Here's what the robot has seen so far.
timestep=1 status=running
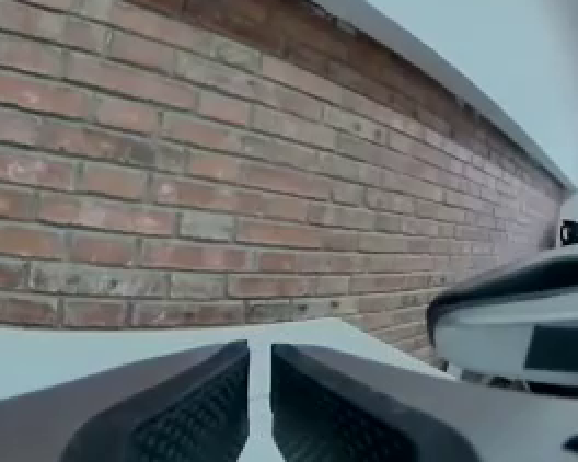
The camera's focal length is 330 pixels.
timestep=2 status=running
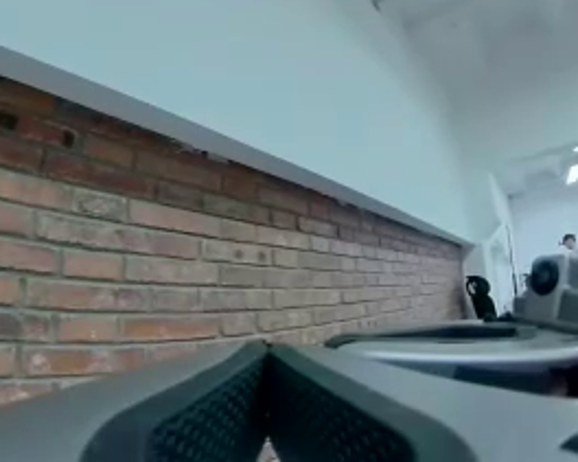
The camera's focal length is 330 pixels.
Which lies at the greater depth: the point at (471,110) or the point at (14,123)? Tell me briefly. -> the point at (471,110)
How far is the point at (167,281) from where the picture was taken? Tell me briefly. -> Somewhere near 69.9 cm.
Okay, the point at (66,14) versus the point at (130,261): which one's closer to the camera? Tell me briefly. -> I'd say the point at (66,14).
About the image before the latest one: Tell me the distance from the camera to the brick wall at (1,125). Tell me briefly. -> Approximately 39.8 cm.
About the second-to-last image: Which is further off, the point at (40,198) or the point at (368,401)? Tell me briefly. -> Looks like the point at (40,198).
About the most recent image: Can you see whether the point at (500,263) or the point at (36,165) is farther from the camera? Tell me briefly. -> The point at (500,263) lies farther out.
